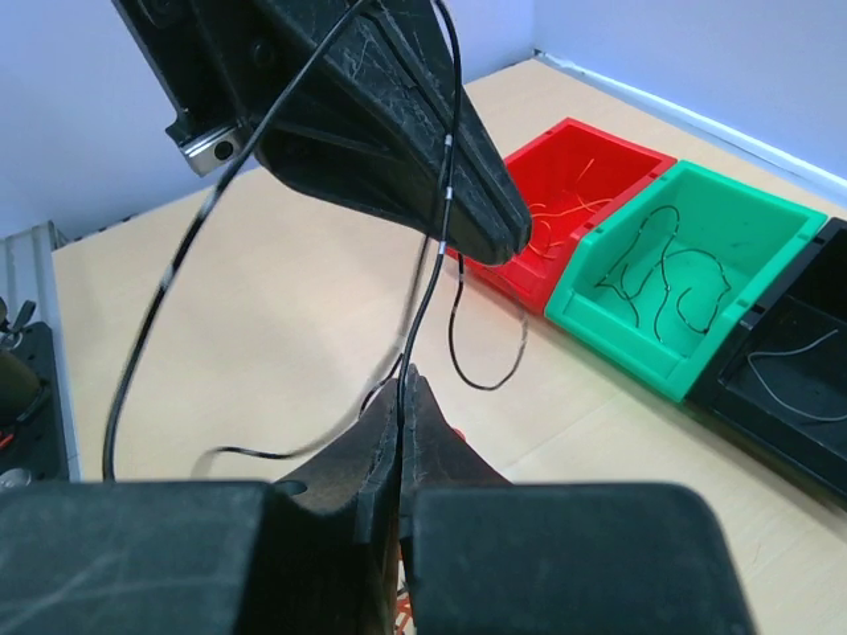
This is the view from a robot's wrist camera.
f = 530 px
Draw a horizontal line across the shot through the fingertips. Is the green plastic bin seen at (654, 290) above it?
Yes.

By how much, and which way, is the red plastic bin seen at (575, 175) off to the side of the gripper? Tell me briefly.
160 millimeters to the right, approximately.

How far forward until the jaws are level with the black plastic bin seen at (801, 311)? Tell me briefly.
Approximately 190 millimeters.

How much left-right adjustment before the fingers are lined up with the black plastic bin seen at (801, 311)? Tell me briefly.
Close to 307 millimeters to the right.

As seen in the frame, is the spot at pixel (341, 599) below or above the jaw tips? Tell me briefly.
In the frame, the spot at pixel (341, 599) is below the jaw tips.

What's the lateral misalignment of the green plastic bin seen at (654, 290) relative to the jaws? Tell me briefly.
Should be 205 millimeters to the right.

